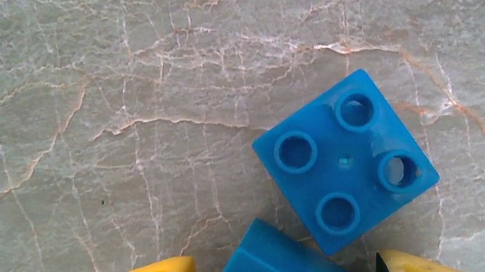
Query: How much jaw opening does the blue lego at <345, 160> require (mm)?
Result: Roughly 31mm.
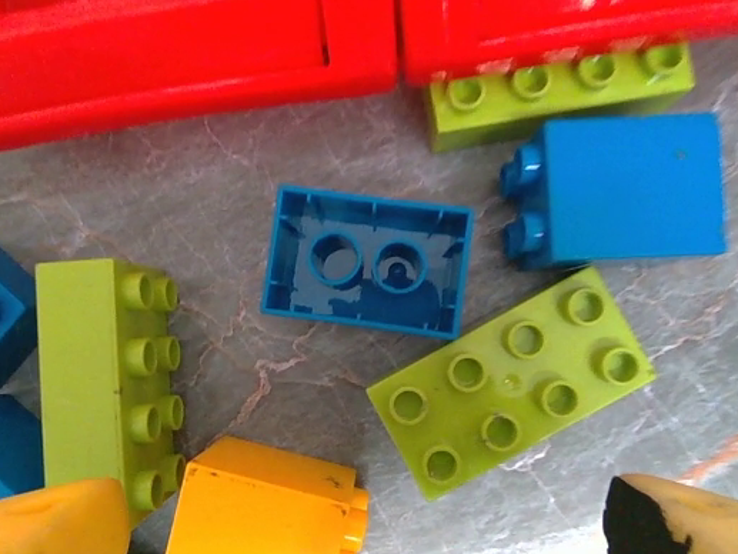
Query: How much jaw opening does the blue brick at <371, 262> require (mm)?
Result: Roughly 31mm.
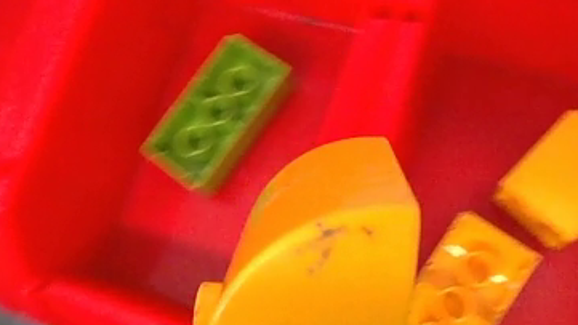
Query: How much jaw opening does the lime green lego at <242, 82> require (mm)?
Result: Roughly 37mm.
